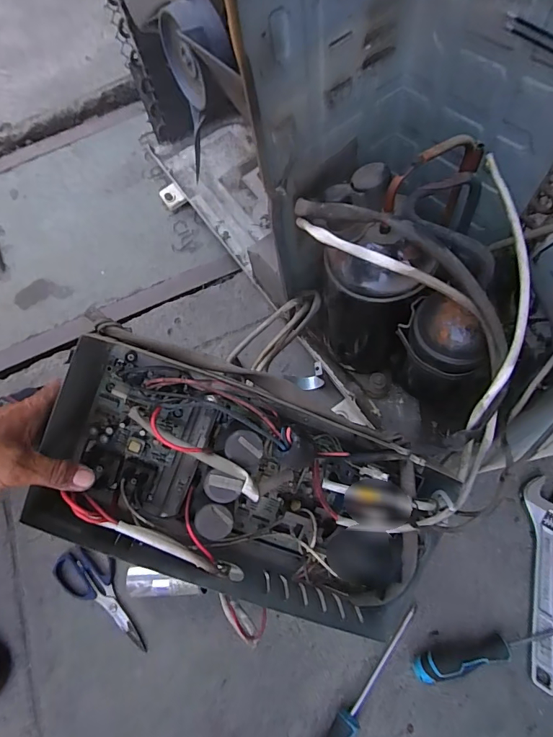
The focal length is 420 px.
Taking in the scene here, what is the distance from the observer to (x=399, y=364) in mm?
584

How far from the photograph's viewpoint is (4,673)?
52.7 centimetres

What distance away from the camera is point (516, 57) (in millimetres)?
349

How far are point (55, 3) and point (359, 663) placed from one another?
58.59 inches

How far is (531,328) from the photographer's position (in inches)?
22.91

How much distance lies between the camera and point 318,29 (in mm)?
340

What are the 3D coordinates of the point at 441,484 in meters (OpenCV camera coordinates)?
(0.155, 0.111, 0.399)

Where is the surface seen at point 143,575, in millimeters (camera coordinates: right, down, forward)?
(-174, 273, 534)

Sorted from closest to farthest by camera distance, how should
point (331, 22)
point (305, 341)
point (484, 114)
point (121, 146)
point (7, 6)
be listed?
point (331, 22)
point (484, 114)
point (305, 341)
point (121, 146)
point (7, 6)

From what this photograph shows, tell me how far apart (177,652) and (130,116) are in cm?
100.2

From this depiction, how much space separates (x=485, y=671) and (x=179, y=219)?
85.3 cm

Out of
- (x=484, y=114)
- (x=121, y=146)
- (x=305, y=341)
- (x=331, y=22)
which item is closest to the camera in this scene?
(x=331, y=22)

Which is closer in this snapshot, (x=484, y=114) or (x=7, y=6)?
(x=484, y=114)

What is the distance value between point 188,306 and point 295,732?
2.018ft

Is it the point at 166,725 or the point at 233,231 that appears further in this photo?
the point at 233,231

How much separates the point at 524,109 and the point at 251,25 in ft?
0.756

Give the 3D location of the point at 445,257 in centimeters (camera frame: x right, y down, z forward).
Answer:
(12.8, -8.3, 33.5)

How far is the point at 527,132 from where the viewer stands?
382 mm

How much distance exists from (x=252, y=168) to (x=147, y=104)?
21.4cm

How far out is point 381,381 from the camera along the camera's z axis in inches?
22.84

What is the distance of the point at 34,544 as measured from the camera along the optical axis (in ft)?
1.994

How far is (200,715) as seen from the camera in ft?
1.642

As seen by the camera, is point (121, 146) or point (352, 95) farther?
point (121, 146)
